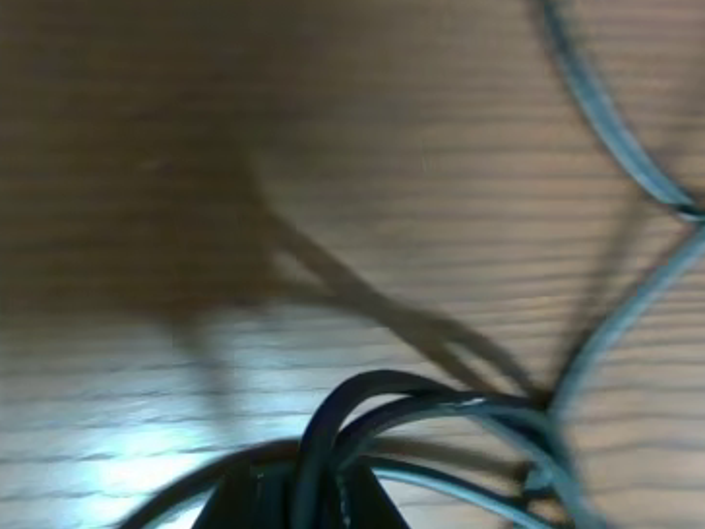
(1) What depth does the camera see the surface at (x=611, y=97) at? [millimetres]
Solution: about 142mm
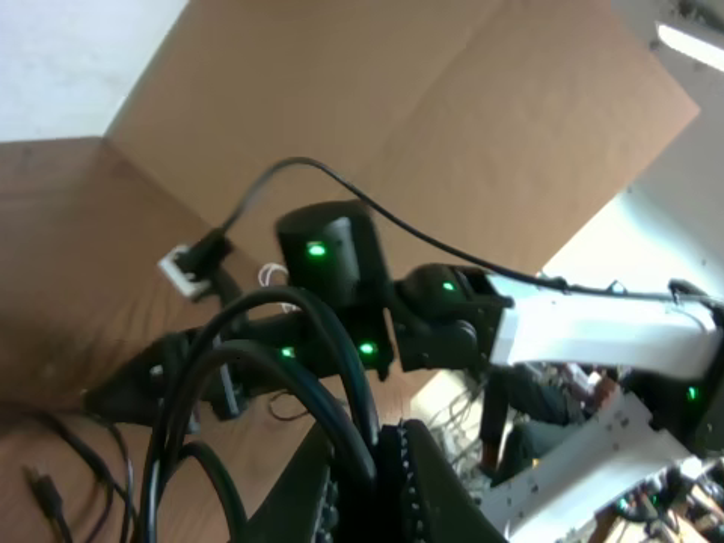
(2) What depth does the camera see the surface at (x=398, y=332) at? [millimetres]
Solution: about 324mm
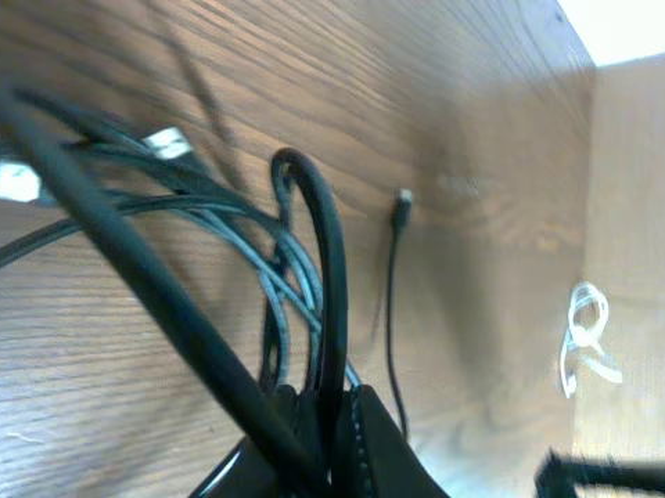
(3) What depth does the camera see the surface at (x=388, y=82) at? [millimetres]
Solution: about 328mm
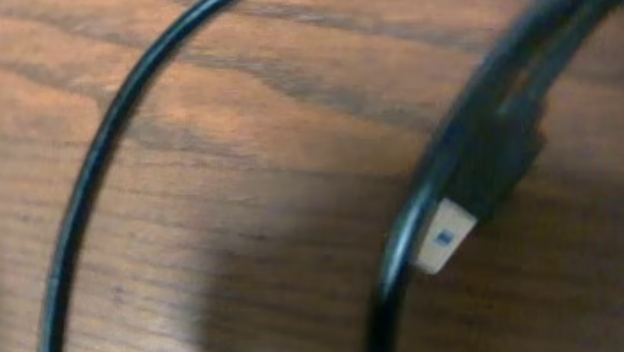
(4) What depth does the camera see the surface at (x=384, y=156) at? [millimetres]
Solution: about 123mm
